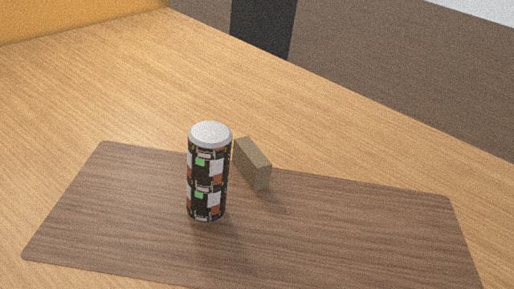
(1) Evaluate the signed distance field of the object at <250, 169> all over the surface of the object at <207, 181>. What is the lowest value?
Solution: About 52 millimeters
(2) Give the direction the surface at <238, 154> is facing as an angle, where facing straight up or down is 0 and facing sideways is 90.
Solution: About 90 deg
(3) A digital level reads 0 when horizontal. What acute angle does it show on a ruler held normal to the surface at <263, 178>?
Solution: About 0 deg
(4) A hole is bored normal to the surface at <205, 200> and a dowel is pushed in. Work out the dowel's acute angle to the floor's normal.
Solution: About 90 deg
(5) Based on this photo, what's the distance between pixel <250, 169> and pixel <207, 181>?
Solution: About 112 millimeters
